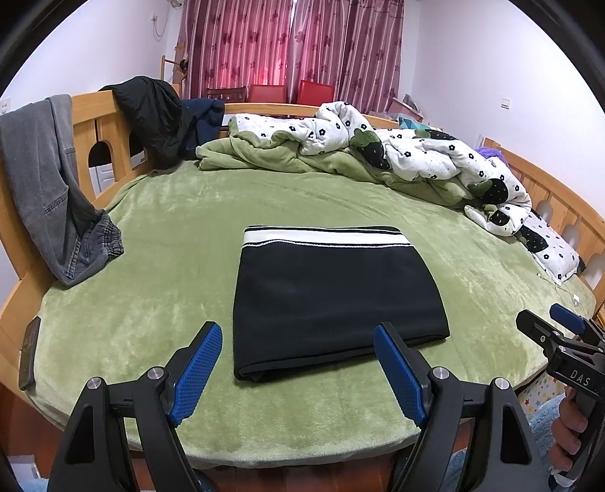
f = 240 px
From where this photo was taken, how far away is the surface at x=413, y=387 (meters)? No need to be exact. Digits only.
0.07
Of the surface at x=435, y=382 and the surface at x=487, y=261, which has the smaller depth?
surface at x=435, y=382
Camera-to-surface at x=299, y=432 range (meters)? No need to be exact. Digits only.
0.20
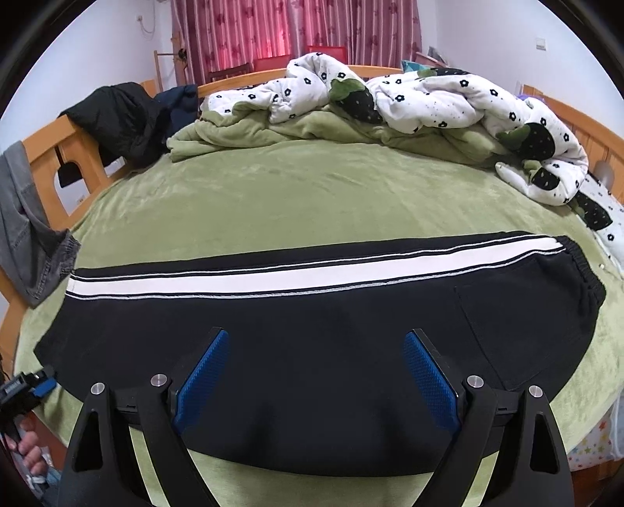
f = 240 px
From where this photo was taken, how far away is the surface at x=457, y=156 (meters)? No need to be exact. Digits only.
0.57
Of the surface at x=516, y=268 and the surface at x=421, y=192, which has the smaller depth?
surface at x=516, y=268
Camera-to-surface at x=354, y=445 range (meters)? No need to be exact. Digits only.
0.16
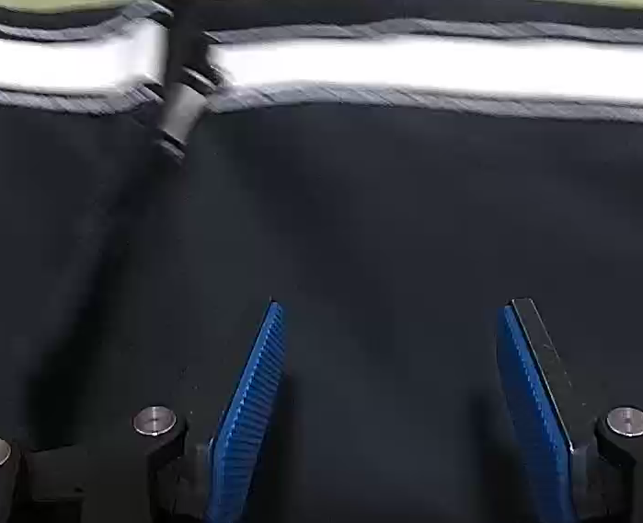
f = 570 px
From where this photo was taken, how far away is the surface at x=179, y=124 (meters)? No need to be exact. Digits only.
0.23
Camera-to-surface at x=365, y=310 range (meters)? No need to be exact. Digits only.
0.18
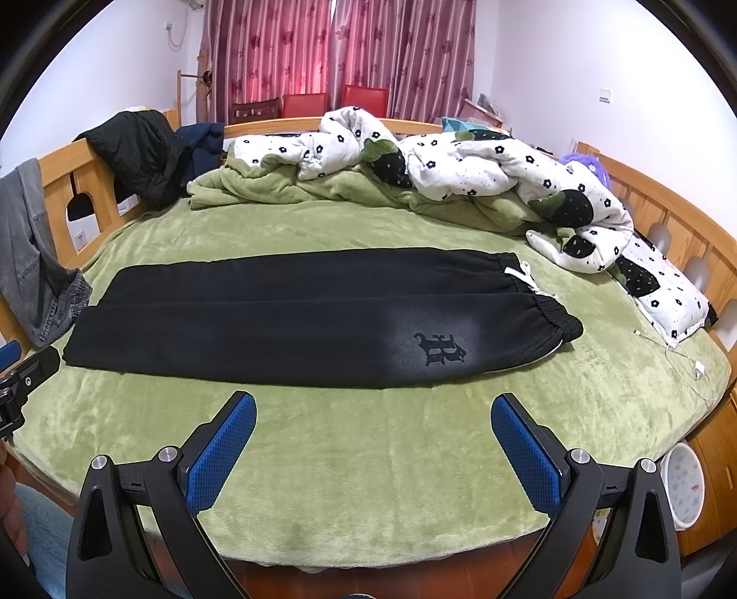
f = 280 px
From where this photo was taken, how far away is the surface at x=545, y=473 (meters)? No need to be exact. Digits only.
0.06
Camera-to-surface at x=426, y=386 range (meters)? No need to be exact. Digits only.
0.36
